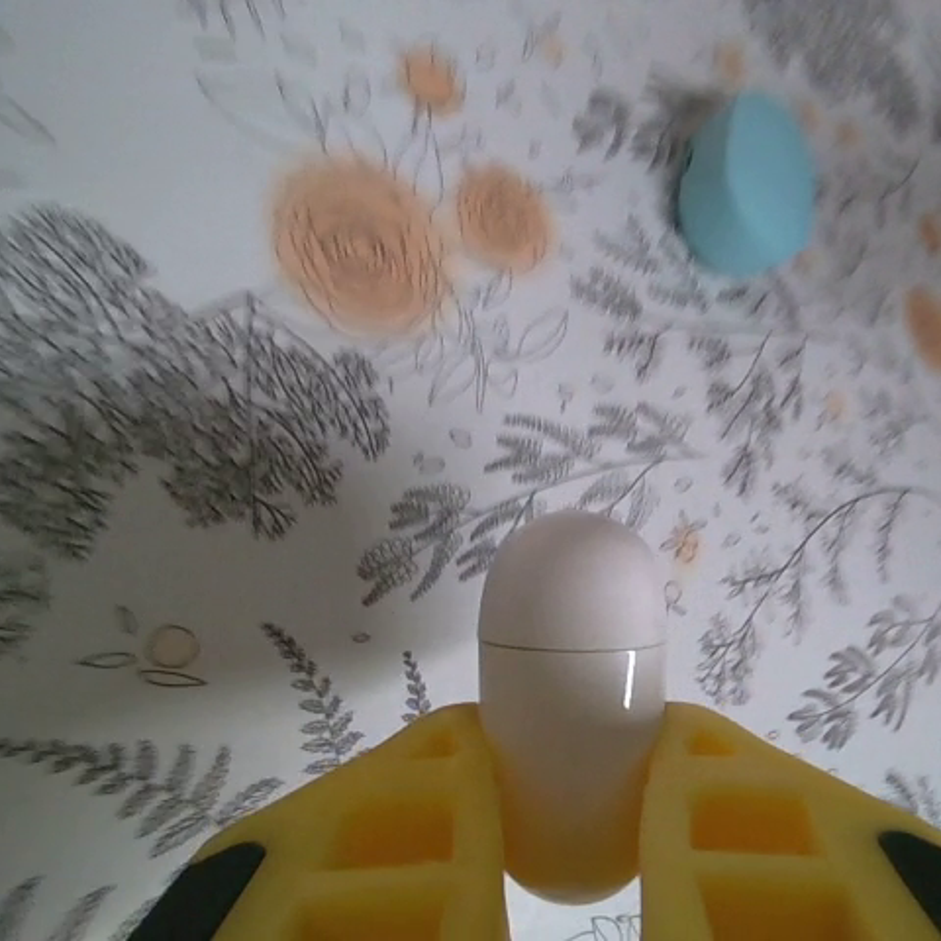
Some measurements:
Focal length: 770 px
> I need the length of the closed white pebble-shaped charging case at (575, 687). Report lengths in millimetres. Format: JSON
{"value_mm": 42}
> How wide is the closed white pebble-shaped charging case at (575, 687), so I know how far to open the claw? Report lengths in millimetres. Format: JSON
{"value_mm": 20}
